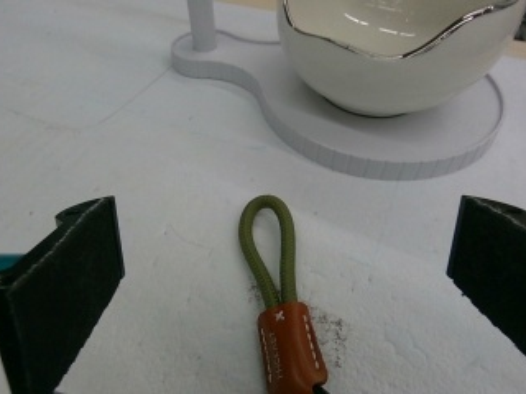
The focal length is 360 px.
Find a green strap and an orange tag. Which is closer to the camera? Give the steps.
Green strap: pixel (265, 201), depth ≈ 20.0 cm
Orange tag: pixel (293, 361), depth ≈ 13.8 cm
Depths: 13.8 < 20.0
Closer to the camera: orange tag
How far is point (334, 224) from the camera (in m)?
0.195
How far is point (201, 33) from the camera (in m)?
0.285
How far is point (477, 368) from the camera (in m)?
0.146
